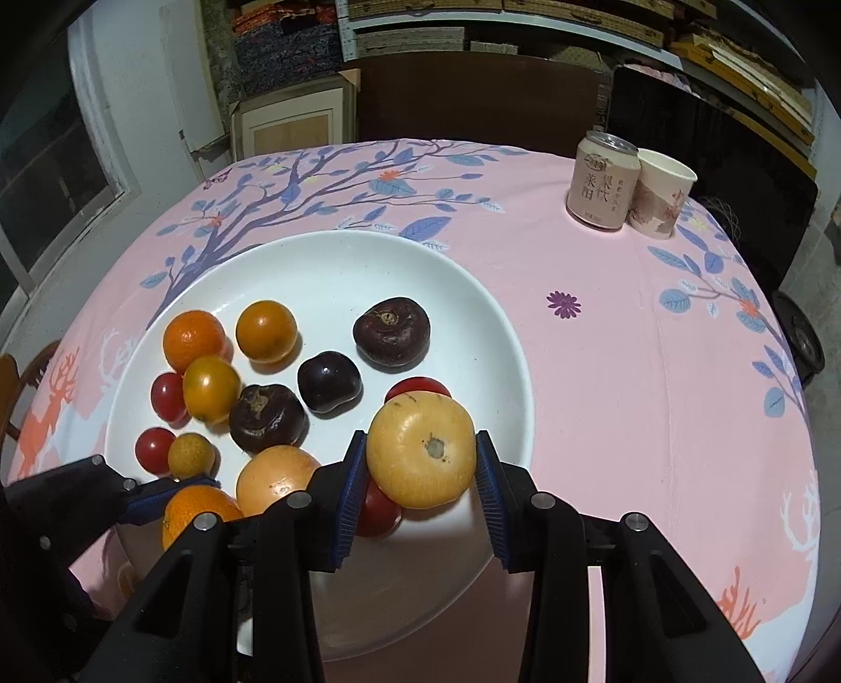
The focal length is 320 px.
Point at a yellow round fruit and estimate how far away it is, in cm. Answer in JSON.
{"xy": [421, 437], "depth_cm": 10.6}
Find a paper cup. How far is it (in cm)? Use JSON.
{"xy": [664, 183], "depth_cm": 21.0}
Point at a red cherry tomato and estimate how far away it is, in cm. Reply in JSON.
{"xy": [153, 444], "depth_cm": 12.9}
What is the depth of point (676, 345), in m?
0.186
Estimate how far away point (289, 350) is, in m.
0.178
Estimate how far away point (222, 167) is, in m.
1.119
